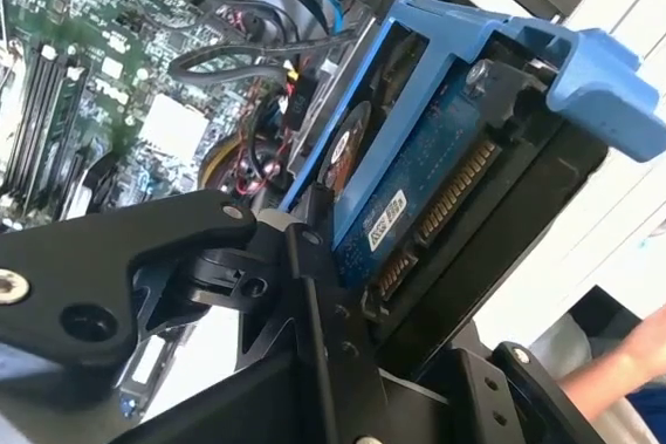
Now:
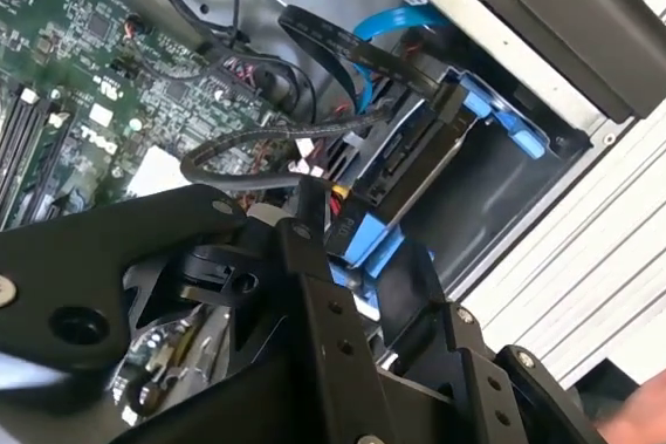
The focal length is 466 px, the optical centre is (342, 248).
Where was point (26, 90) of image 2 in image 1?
[45, 47]
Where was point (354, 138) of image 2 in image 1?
[329, 66]
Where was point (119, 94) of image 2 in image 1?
[127, 47]
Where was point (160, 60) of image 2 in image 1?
[160, 13]
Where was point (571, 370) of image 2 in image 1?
[564, 299]
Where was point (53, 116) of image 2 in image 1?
[70, 70]
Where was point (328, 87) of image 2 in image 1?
[312, 31]
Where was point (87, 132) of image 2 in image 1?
[101, 85]
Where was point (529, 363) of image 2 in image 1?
on the gripper
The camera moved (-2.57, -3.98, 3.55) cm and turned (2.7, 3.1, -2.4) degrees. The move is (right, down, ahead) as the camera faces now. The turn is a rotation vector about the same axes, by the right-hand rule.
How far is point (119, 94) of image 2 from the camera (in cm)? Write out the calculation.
In image 1: (127, 47)
Lens distortion: small
With the camera's turn undone = (127, 47) rotated by (-2.7, -3.1, 2.4) degrees = (109, 58)
Disparity in y = 58 − 94 = -36 px
Pixels from centre = 58 − 248 = -190 px
Depth = (focal length × move down − pixels from centre × move ahead) / disparity = (466 × (-3.98) − (-190) × 3.55) / (-36) = (-1854.68 − (-674.5)) / (-36) = -1180.18 / (-36) = 32.8 cm
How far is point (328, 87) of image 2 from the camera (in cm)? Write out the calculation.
In image 1: (312, 31)
Lens distortion: small
With the camera's turn undone = (312, 31) rotated by (-2.7, -3.1, 2.4) degrees = (296, 55)
Disparity in x = 296 − 328 = -32 px
Pixels from centre = 296 − 342 = -46 px
Depth = (focal length × move right − pixels from centre × move ahead) / disparity = (466 × (-2.57) − (-46) × 3.55) / (-32) = (-1197.62 − (-163.3)) / (-32) = -1034.32 / (-32) = 32.3 cm
